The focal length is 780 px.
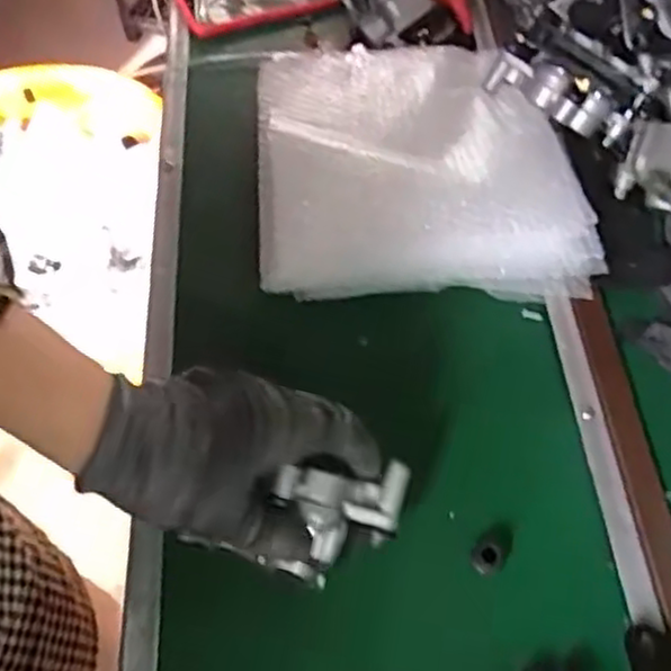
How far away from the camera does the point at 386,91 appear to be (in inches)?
22.29

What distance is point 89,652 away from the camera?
66.5cm

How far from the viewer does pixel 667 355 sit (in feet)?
1.693

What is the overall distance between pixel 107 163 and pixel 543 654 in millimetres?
1004

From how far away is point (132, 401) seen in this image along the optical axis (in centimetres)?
36.5

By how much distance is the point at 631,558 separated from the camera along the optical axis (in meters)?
0.452

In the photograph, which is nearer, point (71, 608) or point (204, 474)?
point (204, 474)

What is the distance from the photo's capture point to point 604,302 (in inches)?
20.89

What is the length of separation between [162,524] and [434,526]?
0.172m

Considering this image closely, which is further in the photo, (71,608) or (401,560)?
(71,608)

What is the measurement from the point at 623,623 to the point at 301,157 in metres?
0.344

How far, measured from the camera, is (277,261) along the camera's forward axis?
0.508 meters

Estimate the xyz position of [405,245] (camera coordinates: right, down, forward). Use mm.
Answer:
(45, -58, 499)

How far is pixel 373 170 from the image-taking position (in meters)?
0.512

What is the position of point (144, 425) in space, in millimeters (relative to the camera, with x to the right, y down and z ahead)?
(-85, 39, 363)

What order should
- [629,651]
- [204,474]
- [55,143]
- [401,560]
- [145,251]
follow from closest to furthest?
1. [204,474]
2. [629,651]
3. [401,560]
4. [145,251]
5. [55,143]

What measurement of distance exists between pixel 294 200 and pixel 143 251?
67.1 cm

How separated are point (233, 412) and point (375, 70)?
322 mm

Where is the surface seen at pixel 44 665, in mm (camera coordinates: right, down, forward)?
(-199, 224, 581)

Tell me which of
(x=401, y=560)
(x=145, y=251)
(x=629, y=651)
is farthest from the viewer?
(x=145, y=251)

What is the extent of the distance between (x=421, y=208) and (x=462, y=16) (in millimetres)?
271

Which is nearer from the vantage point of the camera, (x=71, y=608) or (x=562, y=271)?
(x=562, y=271)

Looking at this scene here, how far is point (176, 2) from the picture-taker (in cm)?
65.5
